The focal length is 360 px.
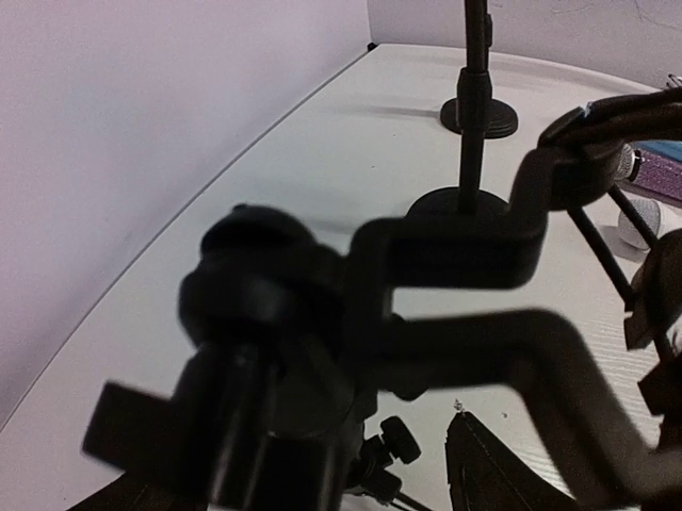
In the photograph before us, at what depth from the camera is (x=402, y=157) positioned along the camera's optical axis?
41.2 centimetres

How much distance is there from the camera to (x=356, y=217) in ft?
1.144

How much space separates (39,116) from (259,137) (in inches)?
13.23

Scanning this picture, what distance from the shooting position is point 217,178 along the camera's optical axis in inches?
17.62

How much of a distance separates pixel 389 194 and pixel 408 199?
0.022 metres

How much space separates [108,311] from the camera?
0.314 m

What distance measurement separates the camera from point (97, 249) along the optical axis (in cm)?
33.8

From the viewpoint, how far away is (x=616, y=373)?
19.3cm

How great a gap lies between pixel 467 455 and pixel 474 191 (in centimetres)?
22.9

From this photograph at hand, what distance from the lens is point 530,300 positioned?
0.823 feet

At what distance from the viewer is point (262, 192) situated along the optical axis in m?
0.406

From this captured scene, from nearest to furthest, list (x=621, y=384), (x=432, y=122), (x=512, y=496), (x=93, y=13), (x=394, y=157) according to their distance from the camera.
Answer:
(x=512, y=496), (x=621, y=384), (x=93, y=13), (x=394, y=157), (x=432, y=122)

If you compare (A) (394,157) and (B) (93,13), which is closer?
(B) (93,13)

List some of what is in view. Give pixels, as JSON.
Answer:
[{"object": "blurred black clip", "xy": [321, 320]}]

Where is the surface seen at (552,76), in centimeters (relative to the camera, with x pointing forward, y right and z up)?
(55.5, 42.6, 33.3)

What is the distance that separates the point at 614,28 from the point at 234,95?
0.797m

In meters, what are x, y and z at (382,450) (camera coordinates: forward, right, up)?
(0.132, 0.021, -0.083)

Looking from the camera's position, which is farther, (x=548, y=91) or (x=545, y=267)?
(x=548, y=91)
